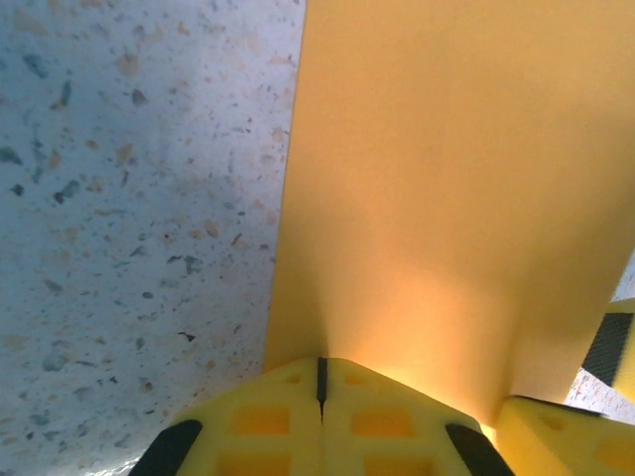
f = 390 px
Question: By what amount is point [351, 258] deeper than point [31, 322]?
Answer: Looks like 0.8 inches.

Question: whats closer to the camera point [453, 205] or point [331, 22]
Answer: Pretty sure it's point [331, 22].

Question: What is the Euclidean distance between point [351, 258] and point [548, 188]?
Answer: Somewhere around 2.2 inches.

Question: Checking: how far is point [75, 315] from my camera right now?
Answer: Estimated at 2.5 inches.

